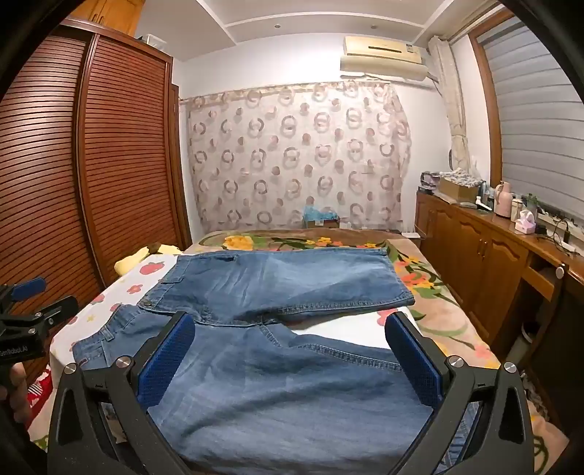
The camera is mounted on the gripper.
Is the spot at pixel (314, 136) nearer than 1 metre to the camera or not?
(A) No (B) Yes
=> A
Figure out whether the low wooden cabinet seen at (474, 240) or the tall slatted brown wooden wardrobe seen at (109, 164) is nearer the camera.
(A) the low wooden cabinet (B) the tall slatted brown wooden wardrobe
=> B
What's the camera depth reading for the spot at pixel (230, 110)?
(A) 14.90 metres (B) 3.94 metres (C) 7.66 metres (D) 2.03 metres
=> D
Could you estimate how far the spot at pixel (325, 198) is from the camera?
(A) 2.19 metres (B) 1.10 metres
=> A
